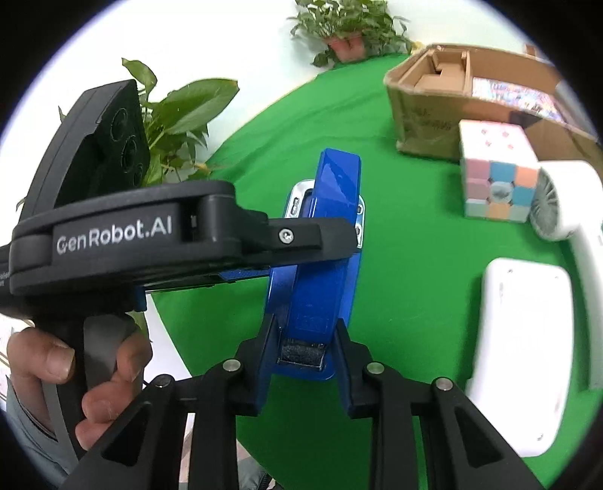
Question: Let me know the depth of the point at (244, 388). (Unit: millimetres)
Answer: 73

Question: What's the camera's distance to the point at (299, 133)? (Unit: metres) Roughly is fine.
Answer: 0.39

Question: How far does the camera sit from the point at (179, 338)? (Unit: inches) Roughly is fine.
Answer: 10

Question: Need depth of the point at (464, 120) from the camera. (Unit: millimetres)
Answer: 144

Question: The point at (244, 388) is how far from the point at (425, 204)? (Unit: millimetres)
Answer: 198

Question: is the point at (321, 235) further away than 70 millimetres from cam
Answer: yes

